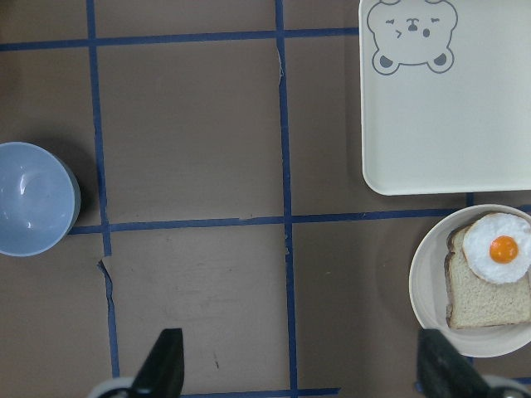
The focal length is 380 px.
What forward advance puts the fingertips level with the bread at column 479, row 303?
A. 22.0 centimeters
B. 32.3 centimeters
B
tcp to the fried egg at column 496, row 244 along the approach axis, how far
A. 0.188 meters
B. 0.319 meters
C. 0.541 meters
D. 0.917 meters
B
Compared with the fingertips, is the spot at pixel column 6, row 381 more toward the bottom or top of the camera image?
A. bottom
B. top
A
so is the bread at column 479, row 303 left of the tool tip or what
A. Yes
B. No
B
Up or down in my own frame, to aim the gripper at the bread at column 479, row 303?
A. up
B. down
B
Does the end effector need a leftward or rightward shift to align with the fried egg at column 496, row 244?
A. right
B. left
A
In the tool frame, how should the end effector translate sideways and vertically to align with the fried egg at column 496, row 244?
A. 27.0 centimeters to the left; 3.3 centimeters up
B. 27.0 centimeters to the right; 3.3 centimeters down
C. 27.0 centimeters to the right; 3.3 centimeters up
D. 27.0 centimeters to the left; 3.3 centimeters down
B
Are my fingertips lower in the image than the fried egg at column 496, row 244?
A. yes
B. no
A
